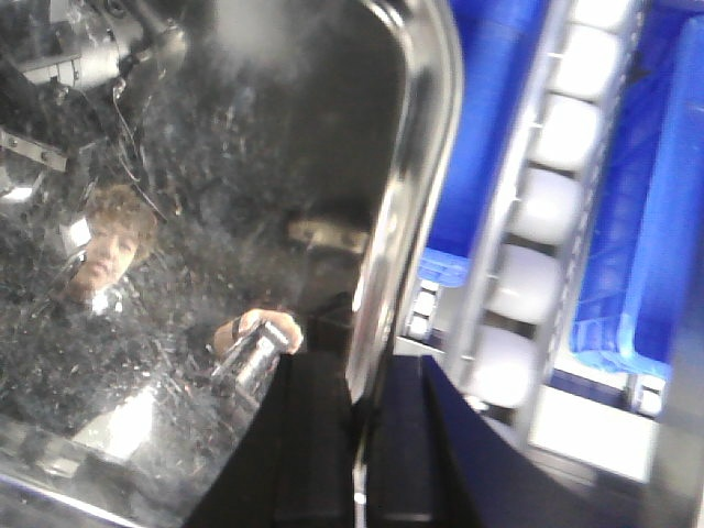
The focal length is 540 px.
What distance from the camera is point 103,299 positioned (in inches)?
7.17

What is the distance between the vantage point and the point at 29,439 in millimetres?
184

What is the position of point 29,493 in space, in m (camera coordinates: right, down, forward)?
(-0.107, 0.083, 0.182)

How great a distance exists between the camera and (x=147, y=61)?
176mm

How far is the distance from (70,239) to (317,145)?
90mm

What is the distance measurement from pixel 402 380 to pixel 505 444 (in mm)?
28

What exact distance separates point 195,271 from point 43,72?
0.268ft

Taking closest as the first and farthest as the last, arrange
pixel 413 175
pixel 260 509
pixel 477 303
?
pixel 260 509
pixel 413 175
pixel 477 303

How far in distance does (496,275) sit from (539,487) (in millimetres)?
198

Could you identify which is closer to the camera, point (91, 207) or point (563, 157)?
point (91, 207)

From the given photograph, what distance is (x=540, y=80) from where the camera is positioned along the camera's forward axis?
25.6 cm

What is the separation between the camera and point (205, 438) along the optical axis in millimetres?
182

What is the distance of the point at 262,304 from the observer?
0.579 feet

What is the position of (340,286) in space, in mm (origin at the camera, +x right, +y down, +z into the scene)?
(-3, 13, 170)

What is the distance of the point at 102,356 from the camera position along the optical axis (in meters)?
0.183

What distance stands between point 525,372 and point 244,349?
0.141m

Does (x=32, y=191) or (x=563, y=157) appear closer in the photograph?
(x=32, y=191)

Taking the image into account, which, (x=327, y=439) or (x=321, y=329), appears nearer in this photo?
(x=327, y=439)

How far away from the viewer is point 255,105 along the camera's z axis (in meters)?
0.174

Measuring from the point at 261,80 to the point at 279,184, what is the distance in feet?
0.109

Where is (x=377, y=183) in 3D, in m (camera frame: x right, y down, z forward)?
(0.008, -0.019, 0.167)

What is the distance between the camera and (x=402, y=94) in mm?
168

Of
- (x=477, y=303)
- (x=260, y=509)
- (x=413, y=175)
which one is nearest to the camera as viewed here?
(x=260, y=509)
